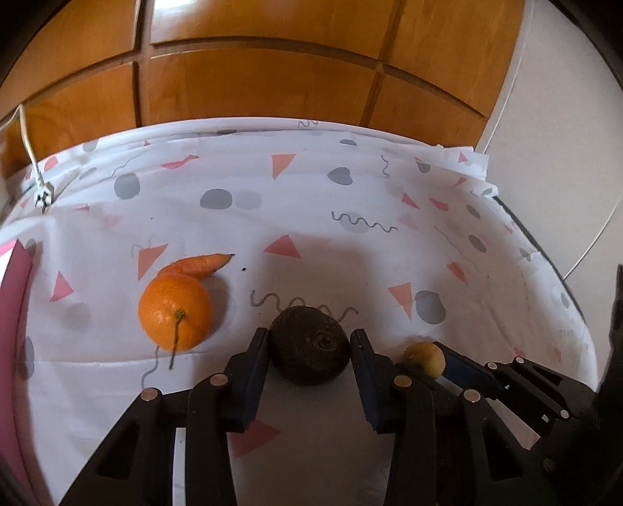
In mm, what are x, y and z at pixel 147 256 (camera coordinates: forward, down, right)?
(148, -11, -119)

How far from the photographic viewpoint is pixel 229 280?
0.152 meters

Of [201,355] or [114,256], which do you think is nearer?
[201,355]

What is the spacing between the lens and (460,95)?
343mm

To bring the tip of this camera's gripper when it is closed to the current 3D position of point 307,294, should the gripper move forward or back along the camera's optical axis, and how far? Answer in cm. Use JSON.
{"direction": "forward", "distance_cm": 2.6}

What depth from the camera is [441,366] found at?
0.114 meters

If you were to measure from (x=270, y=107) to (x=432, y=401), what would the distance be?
1.321 ft

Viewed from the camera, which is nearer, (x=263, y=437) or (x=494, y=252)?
(x=263, y=437)

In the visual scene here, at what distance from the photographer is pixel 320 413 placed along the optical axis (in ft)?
0.351

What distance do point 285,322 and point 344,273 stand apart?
7.5cm

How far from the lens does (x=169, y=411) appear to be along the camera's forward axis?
0.061 m

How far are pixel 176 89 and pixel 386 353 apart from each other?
41.1 cm

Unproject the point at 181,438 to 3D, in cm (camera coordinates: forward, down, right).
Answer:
(8.3, 8.2, -6.2)

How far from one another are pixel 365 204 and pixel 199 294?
0.194 metres

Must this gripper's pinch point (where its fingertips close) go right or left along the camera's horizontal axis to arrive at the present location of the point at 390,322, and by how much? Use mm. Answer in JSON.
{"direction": "right", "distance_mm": 55}

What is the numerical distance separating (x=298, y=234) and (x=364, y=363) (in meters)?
0.127

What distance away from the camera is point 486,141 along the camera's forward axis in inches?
17.74

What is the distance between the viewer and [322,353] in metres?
0.107

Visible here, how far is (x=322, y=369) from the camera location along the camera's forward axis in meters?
0.104

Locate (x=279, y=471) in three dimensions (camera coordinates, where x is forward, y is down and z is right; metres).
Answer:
(0.083, 0.095, -0.014)

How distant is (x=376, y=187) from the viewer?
0.267 meters

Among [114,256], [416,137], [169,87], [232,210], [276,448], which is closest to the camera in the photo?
[276,448]

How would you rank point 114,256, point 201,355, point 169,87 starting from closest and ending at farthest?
point 201,355 < point 114,256 < point 169,87

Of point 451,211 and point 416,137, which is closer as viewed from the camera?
point 451,211

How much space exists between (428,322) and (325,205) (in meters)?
0.142

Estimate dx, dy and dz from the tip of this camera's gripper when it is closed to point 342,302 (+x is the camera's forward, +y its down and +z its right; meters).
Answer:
(0.026, -0.014, 0.022)

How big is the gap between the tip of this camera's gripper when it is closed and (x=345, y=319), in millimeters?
30
